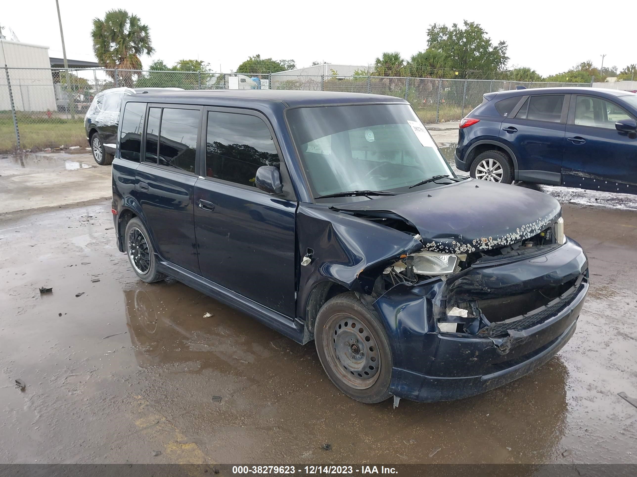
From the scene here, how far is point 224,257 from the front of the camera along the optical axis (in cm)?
398

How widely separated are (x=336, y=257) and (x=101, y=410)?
185 centimetres

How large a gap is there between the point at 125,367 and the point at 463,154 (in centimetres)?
731

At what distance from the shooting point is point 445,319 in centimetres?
279

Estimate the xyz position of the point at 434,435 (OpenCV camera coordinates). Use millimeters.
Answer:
(697, 1180, 2975)

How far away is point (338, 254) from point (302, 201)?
50 centimetres

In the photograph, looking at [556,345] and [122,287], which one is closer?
[556,345]

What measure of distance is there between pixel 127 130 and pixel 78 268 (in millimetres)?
1867

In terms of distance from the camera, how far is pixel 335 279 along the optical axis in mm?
3039

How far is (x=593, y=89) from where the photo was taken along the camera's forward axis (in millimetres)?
8094

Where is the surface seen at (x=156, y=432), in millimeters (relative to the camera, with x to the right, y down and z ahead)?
(-988, 1185, 3021)

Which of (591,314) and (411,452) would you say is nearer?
(411,452)

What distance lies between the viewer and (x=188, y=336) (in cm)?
421

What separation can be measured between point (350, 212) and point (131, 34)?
34.0m

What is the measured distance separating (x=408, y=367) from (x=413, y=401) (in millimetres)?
583

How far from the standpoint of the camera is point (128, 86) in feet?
58.7

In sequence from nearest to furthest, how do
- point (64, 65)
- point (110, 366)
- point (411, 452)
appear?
point (411, 452) → point (110, 366) → point (64, 65)

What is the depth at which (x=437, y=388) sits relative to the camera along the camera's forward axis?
2828 millimetres

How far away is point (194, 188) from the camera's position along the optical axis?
412cm

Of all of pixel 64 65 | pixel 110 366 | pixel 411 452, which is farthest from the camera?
pixel 64 65

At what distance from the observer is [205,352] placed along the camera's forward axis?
12.9 ft

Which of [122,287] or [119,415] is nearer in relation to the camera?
[119,415]

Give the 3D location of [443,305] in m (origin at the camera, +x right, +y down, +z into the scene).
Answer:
(0.71, 0.38, 2.81)
